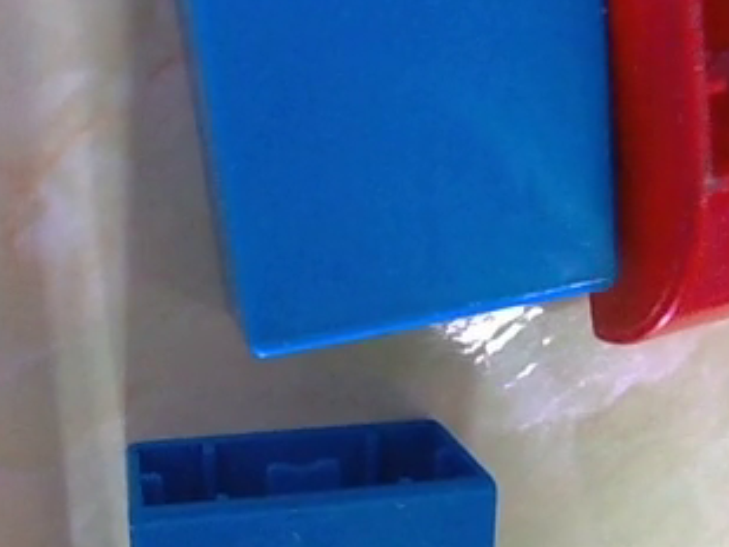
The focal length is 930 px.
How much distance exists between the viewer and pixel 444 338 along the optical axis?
0.306 feet

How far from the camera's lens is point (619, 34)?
7.4 centimetres

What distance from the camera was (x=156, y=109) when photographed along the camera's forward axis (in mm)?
81

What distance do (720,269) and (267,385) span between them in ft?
0.14

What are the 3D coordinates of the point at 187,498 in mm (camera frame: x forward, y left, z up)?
(85, 17, -21)

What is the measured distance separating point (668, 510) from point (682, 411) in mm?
12

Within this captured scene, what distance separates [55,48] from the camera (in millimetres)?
78

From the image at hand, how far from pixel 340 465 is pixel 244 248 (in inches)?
1.08

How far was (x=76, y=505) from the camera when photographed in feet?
0.28

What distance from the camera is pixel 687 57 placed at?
0.230 feet

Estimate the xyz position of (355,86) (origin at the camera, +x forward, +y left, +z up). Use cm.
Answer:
(7.1, 0.1, 1.4)

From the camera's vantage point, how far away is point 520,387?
0.10 metres

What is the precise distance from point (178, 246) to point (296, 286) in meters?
0.02

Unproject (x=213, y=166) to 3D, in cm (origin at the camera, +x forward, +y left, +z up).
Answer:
(7.3, 1.2, 0.8)

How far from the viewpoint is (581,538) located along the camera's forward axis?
0.337ft

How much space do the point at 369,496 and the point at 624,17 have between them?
0.142 feet

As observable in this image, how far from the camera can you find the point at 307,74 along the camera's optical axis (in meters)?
0.07
